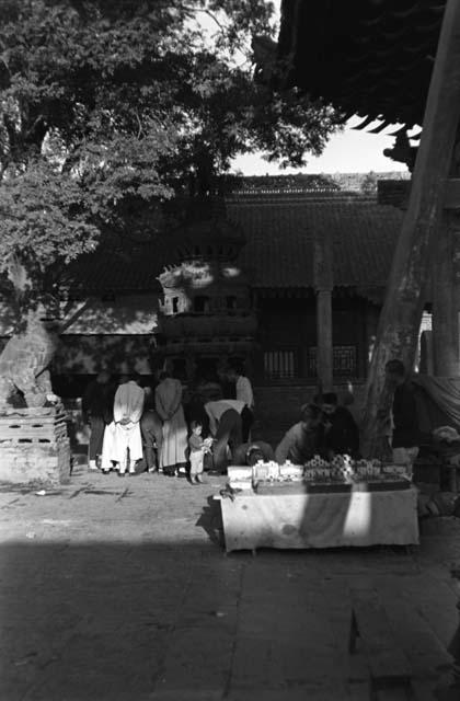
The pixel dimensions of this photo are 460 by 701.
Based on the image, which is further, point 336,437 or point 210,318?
point 210,318

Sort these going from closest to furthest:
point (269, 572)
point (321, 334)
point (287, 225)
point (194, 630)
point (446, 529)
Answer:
point (194, 630), point (269, 572), point (446, 529), point (321, 334), point (287, 225)

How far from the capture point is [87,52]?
34.0 ft

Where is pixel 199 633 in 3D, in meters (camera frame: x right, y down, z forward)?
(-0.18, 1.73, 4.86)

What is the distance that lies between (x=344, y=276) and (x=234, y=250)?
4.04m

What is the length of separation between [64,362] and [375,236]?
8933mm

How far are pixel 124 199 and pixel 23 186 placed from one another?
1.96 metres

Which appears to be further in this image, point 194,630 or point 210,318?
point 210,318

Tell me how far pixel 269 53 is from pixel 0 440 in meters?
6.91

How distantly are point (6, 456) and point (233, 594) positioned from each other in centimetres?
643

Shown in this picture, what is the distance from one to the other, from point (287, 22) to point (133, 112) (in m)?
2.86

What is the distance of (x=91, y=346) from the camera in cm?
1922

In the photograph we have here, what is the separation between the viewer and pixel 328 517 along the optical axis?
22.5 ft

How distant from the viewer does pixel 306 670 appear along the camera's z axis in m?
4.21

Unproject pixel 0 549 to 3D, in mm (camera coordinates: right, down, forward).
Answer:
(-2112, 1830, 7328)

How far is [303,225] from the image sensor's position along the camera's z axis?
22.4 m

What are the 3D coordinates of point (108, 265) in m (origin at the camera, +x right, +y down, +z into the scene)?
(-3.11, -2.18, 20.48)

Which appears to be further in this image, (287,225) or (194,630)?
(287,225)

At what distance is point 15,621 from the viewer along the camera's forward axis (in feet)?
16.8

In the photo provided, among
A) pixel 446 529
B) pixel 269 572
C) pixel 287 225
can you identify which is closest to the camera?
pixel 269 572

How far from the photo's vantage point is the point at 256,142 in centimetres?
1398

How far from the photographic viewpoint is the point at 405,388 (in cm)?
802

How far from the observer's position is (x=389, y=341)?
8906 millimetres
